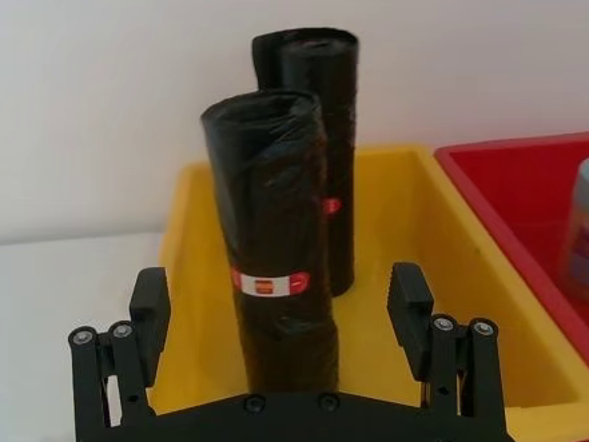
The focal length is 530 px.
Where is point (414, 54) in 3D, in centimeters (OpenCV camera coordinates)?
(8.5, -11.8, 37.6)

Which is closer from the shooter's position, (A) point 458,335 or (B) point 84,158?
(A) point 458,335

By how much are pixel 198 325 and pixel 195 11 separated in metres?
0.200

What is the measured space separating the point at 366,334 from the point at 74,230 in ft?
0.828

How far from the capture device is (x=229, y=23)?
0.343 metres

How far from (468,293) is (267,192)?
0.149 m

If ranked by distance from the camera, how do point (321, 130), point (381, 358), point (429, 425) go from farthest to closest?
point (381, 358) > point (321, 130) > point (429, 425)

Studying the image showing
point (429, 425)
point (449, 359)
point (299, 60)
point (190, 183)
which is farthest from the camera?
point (190, 183)

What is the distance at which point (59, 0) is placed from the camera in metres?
0.317

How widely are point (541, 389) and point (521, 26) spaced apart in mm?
270

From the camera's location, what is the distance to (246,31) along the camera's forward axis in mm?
347

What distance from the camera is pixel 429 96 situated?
393mm

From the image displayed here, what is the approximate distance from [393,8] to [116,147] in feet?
0.716

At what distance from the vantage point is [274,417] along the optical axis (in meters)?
0.119

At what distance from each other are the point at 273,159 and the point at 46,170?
0.268m

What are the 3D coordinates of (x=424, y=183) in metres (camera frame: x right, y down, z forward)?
(0.088, -0.026, 0.365)

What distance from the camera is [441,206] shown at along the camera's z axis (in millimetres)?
335

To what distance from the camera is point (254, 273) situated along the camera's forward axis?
0.730 ft

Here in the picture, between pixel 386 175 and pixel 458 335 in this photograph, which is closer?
pixel 458 335

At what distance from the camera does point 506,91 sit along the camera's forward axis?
1.319 ft

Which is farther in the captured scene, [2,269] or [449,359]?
[2,269]

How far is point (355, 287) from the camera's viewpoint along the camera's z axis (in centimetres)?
36.1

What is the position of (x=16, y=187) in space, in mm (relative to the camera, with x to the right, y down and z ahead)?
(-214, -26, 391)
